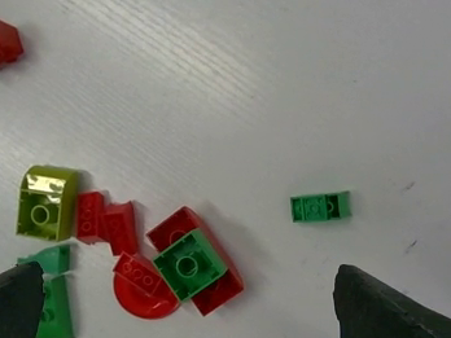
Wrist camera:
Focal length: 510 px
In this picture, the green lego near (189,263) is positioned, with respect to the green brick near (55,324), to the right.
Sliding the green brick near (55,324) over to the green lego near (189,263) would move it in the image in this vertical direction: up.
